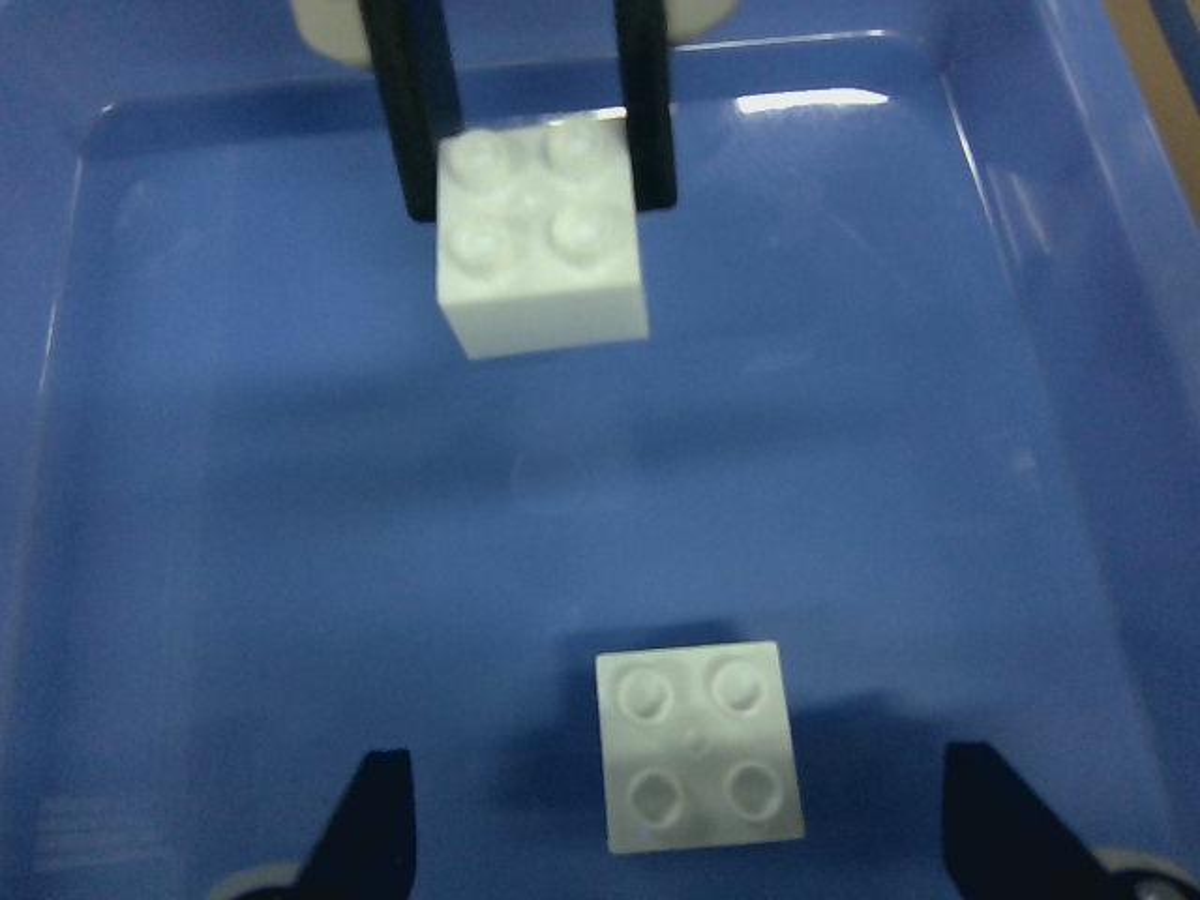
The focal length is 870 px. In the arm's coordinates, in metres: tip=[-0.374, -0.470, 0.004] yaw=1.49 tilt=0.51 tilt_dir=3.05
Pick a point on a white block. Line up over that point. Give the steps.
White block: pixel (694, 717)
Going straight down, the gripper lands at: (672, 765)
Offset right in the picture ≈ 0.003 m
Offset up in the picture ≈ 0.006 m
Picture right, in the arm's axes = (cos(yaw), sin(yaw)) = (cos(1.49), sin(1.49)) = (0.081, 0.997)
Picture up, in the arm's axes = (-sin(yaw), cos(yaw)) = (-0.997, 0.081)
Move = offset right × picture right + offset up × picture up = 0.003 × (0.081, 0.997) + 0.006 × (-0.997, 0.081) = (-0.006, 0.003) m
Goal = tip + move = (-0.374, -0.470) + (-0.006, 0.003) = (-0.380, -0.467) m
Distance to move = √((-0.006)² + 0.003²) = 0.007 m
Lined up before moving (within 0.02 m)? 0.007 < 0.02, so yes
